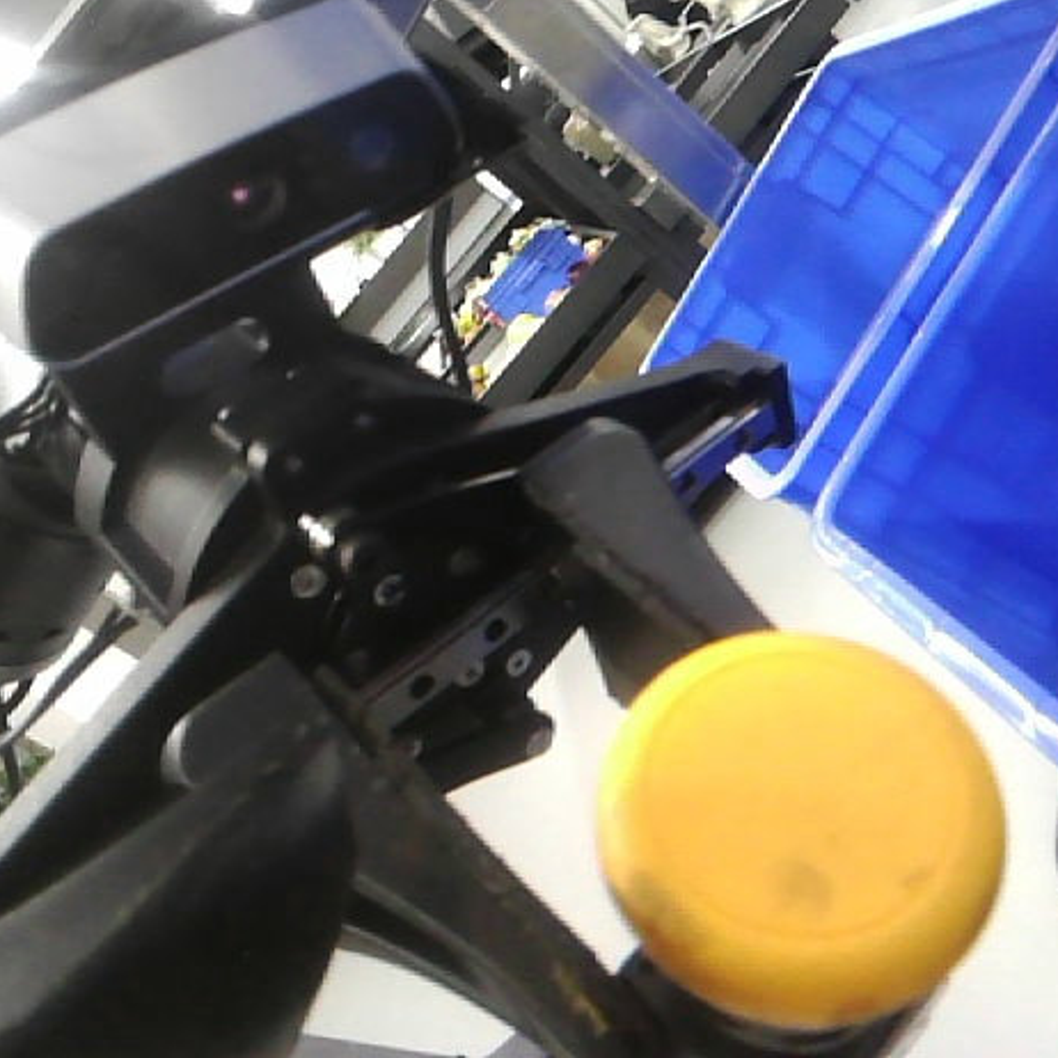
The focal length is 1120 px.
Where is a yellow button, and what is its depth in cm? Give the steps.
Position in the image: (804, 823)
Opposite edges: (616, 739), (983, 922)
Apparent size = √((983 − 616)² + (922 − 739)²) = 410 px
Actual size ≈ 3.7 cm
Depth = focal length × actual size ÷ apparent size = 1120 × 3.7 ÷ 410 = 10.1 cm
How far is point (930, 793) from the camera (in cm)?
10.5
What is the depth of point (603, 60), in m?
0.934
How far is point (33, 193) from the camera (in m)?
0.154
